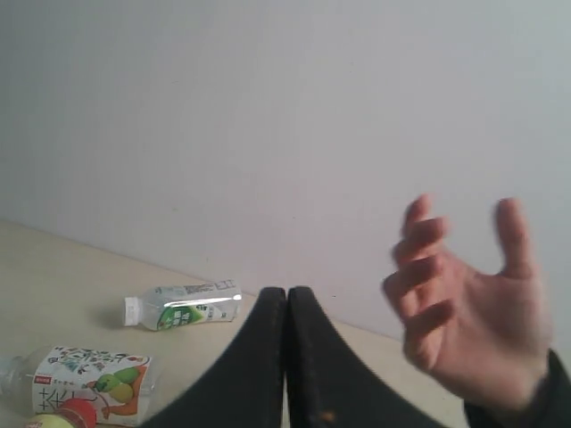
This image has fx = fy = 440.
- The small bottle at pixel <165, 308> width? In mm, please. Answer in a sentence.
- The physical width of the small bottle at pixel <165, 308> comes out to 56 mm.
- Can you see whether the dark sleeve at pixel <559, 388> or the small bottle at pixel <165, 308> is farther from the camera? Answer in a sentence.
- Ranking the dark sleeve at pixel <559, 388> and the small bottle at pixel <165, 308> by depth, the farther comes out as the small bottle.
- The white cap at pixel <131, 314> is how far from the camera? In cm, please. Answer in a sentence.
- The range from the camera to the white cap at pixel <131, 314> is 63.1 cm.
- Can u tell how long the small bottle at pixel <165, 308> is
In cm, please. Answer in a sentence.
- The longest side of the small bottle at pixel <165, 308> is approximately 17.0 cm.
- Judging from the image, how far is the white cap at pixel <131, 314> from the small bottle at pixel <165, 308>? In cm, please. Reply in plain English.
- Straight-line distance, the white cap at pixel <131, 314> to the small bottle at pixel <165, 308>: 4.7 cm.
